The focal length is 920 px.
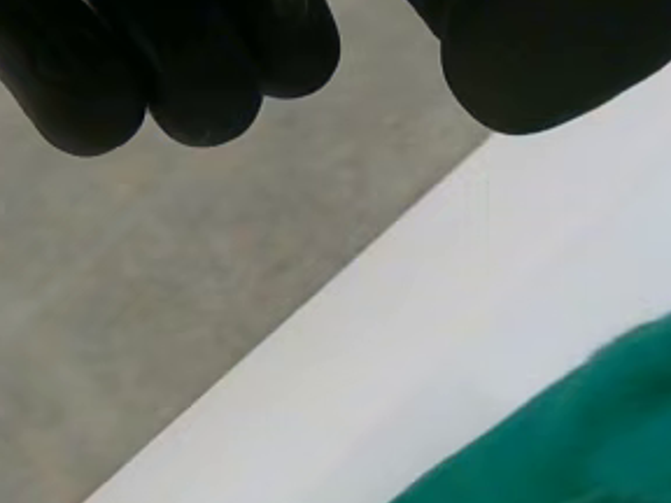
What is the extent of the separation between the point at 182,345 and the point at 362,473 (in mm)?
214

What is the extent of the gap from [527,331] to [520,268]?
5.2 cm

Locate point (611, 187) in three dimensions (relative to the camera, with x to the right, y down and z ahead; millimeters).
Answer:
(146, -35, 489)

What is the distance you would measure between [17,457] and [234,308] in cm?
17.3

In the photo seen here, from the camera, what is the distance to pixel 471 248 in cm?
53.5

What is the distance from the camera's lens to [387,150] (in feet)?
2.008

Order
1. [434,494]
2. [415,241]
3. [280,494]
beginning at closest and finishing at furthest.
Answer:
[434,494] < [280,494] < [415,241]

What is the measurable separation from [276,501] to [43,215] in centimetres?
23.7

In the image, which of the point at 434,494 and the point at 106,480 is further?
the point at 106,480

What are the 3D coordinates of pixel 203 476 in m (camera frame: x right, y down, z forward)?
(-0.077, 0.130, 0.545)

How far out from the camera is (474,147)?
0.626 metres

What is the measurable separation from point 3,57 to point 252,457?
0.428m

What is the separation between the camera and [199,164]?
586 millimetres

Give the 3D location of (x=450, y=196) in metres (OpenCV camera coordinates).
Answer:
(0.075, -0.036, 0.600)

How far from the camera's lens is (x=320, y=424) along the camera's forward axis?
0.501 metres

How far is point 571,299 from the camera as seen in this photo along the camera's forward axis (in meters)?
0.443

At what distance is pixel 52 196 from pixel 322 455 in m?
0.240

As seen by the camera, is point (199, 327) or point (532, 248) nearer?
point (532, 248)

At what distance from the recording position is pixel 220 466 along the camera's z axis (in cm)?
53.9

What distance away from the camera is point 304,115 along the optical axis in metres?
0.592

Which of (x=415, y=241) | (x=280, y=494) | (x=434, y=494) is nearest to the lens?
(x=434, y=494)

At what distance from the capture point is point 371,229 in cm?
62.4
